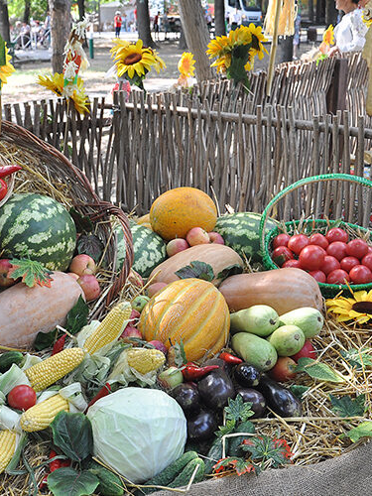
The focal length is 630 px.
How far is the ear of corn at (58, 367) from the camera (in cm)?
229.5
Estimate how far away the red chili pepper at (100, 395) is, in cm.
229.3
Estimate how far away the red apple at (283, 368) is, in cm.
254.3
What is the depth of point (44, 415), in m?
2.12
